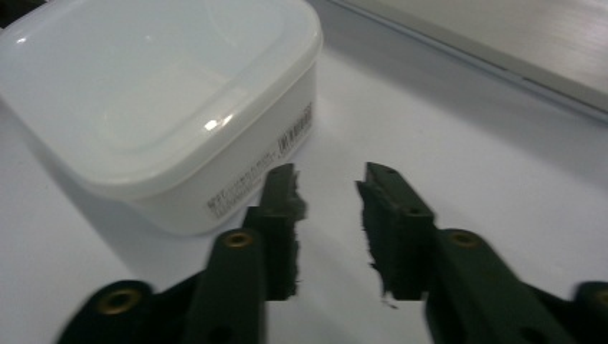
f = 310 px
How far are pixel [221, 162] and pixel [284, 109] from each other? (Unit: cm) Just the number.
3.8
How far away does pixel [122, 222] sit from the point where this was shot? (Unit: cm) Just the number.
16.0
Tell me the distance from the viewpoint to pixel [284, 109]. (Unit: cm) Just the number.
14.2
